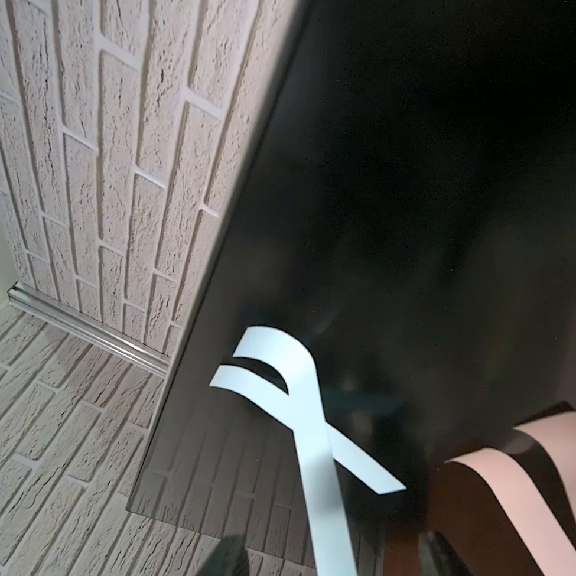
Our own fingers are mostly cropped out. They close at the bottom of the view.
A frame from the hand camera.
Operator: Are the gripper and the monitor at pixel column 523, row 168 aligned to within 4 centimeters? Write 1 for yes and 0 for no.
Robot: 0
